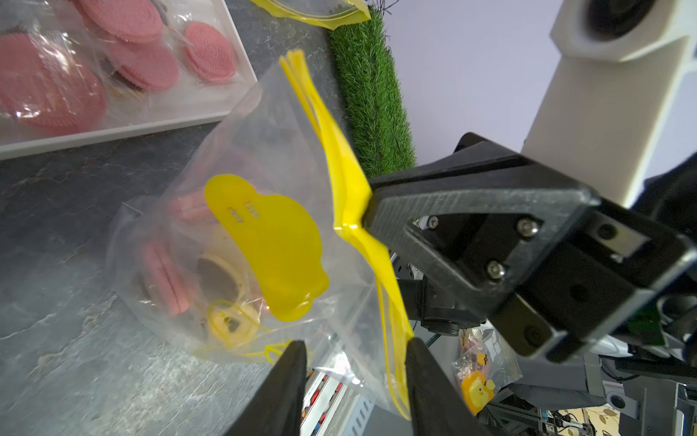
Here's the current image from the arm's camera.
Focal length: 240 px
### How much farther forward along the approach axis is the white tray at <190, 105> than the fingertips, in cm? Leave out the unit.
16.4

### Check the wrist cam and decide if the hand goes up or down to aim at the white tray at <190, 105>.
up

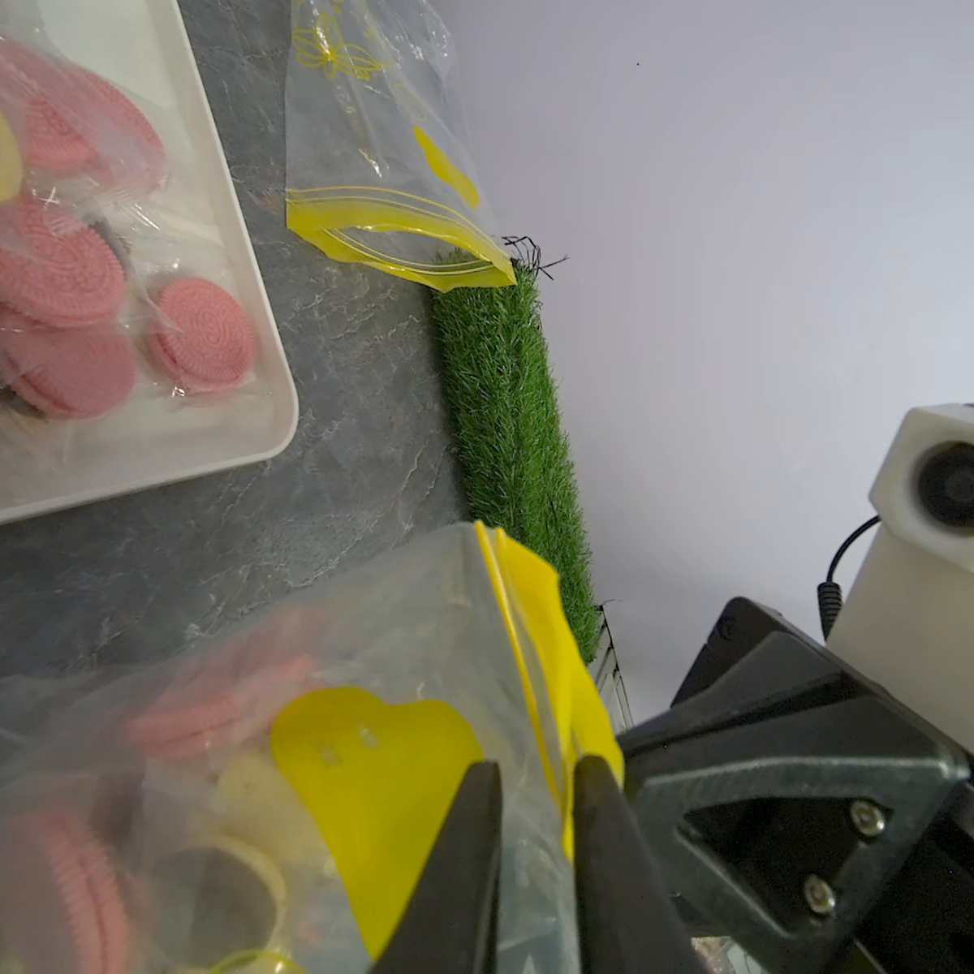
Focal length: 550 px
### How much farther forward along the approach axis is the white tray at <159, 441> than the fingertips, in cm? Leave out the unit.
13.6

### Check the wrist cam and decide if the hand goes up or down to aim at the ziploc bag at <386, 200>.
up

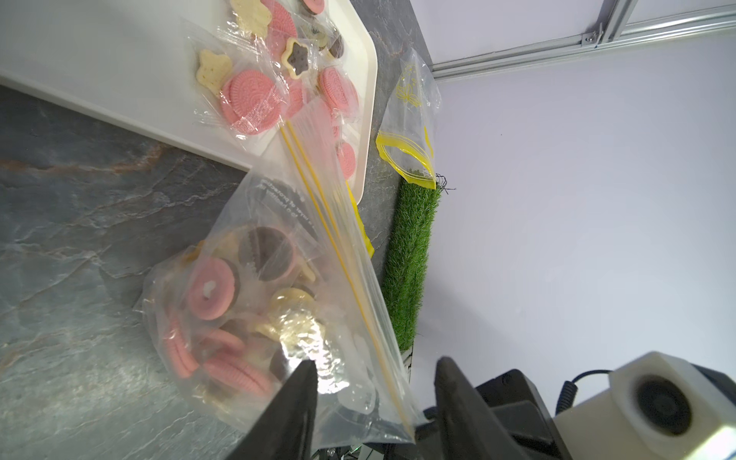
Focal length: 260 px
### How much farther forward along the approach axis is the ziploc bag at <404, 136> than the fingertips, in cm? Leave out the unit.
40.7

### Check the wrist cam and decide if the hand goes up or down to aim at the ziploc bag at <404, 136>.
up

